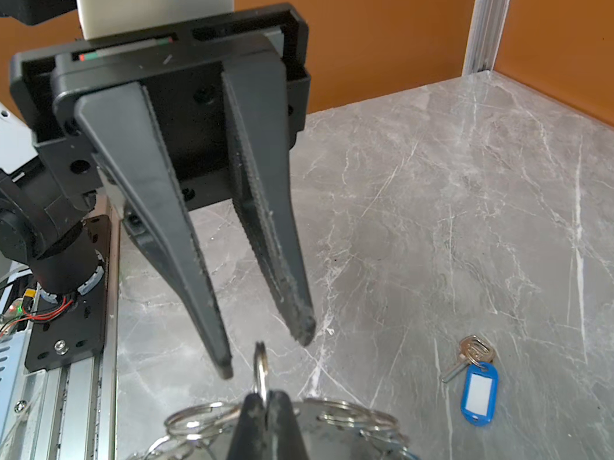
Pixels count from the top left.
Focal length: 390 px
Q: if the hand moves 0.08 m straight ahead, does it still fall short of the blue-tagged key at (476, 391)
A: yes
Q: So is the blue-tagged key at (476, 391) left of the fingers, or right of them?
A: right
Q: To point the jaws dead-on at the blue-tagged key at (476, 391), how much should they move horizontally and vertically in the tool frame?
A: right: 0.168 m; down: 0.185 m
